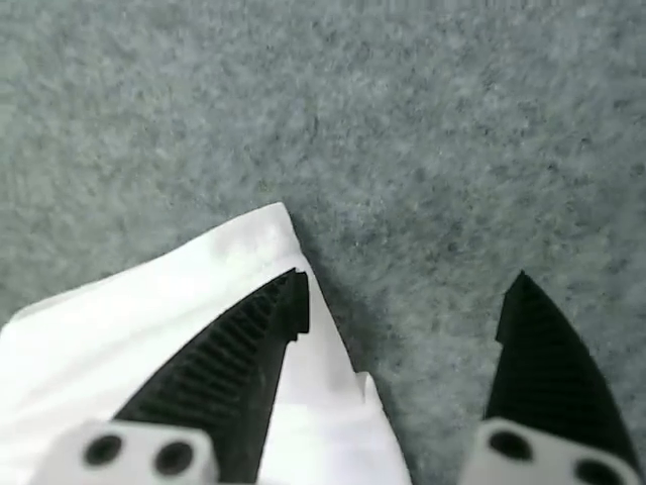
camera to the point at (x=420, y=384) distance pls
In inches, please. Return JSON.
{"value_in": 6.2}

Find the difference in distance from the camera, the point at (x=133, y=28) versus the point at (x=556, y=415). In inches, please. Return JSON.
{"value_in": 2.8}

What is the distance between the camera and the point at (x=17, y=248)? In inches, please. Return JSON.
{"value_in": 6.5}

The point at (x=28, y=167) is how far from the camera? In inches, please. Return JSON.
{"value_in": 6.3}

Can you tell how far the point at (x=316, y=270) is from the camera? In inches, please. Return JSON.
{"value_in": 6.1}

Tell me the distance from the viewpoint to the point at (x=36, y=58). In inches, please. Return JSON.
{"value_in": 6.1}

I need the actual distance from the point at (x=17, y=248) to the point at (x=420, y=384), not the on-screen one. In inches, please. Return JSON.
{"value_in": 5.9}

